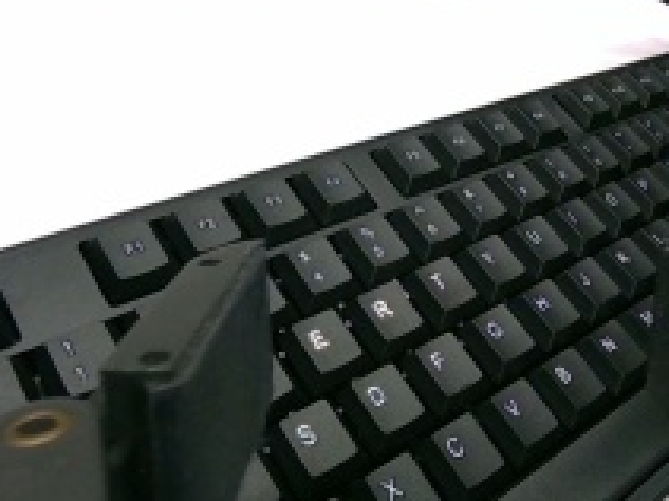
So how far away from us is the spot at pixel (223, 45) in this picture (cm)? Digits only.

25.7

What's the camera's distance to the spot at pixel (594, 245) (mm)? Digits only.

206

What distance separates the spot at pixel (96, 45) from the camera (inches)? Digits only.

9.5

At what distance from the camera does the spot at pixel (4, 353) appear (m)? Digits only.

0.149

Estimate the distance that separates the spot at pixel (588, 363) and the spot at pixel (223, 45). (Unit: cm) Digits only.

17.0

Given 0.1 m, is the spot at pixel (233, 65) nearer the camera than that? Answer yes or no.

No

